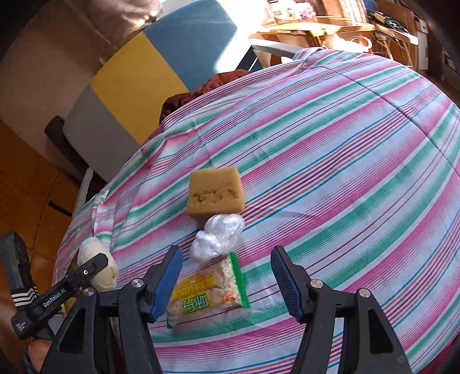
viewer distance to the snack packet	15.9 centimetres.
object width the tan sponge	6.8 centimetres.
measured depth of the tan sponge	20.7 centimetres.
